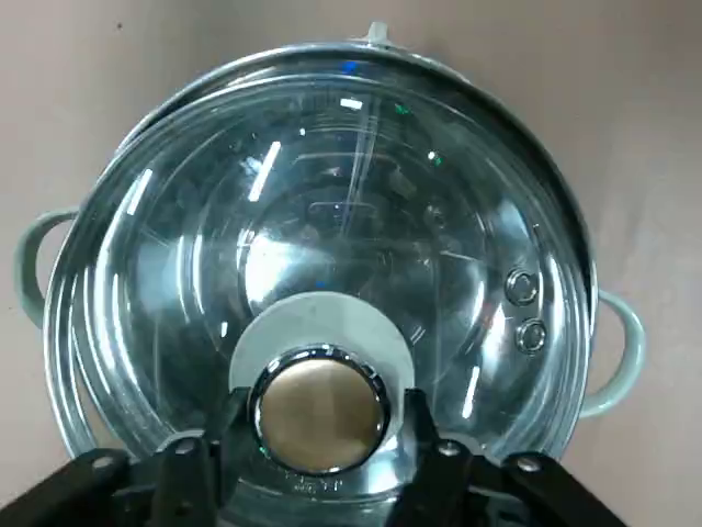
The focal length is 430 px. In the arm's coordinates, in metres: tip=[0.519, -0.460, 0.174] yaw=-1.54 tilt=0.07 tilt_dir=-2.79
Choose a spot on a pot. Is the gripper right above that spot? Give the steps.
Pot: pixel (332, 222)
Going straight down, the gripper lands at: (330, 407)
Offset right in the picture ≈ -0.002 m
Offset up in the picture ≈ 0.062 m
Picture right, in the arm's axes = (cos(yaw), sin(yaw)) = (cos(-1.54), sin(-1.54)) = (0.031, -1.000)
Picture up, in the arm's axes = (-sin(yaw), cos(yaw)) = (1.000, 0.031)
Move = offset right * picture right + offset up * picture up = -0.002 * (0.031, -1.000) + 0.062 * (1.000, 0.031) = (0.062, 0.004) m
New position = tip + move = (0.519, -0.460) + (0.062, 0.004) = (0.581, -0.456) m
Distance to move = sqrt(0.062^2 + 0.004^2) = 0.062 m
Lined up (within 0.02 m)? 0.062 >= 0.02, so no
